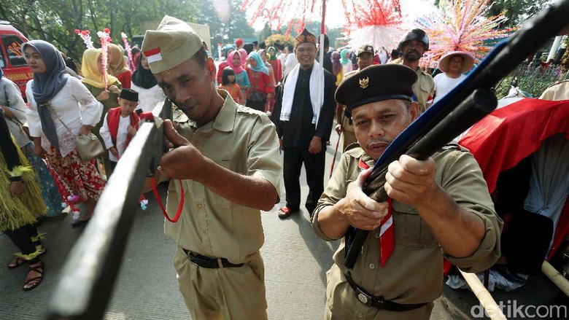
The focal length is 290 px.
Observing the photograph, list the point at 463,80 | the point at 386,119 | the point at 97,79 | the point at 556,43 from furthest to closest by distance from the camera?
the point at 556,43, the point at 97,79, the point at 386,119, the point at 463,80

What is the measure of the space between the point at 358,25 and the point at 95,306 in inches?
184

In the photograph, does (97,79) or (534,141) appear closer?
(534,141)

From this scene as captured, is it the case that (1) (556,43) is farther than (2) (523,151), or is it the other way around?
(1) (556,43)

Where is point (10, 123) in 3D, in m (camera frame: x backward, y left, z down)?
(-3.21, 3.06, -0.41)

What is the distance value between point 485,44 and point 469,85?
519cm

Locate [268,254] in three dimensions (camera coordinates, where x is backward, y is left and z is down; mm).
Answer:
(-3266, 187, 1069)

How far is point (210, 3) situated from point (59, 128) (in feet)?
207

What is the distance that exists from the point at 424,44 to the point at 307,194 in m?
2.56

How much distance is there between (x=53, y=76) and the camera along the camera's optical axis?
320cm

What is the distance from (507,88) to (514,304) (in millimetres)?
5412

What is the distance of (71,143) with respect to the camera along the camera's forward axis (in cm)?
345

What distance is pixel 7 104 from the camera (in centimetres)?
341

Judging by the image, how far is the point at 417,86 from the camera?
11.4 feet

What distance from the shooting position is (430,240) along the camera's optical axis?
1.27 metres

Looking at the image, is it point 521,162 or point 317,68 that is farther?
point 317,68

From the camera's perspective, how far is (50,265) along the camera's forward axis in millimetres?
3094

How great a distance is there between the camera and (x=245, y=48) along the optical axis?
11.0 metres

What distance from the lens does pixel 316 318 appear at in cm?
249

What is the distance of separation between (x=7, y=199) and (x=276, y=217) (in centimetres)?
282

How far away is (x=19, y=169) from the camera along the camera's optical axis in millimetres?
2756

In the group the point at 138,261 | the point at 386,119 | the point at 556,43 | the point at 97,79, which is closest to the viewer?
the point at 386,119

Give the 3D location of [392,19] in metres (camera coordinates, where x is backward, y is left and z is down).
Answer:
(-4.10, -1.53, -2.01)
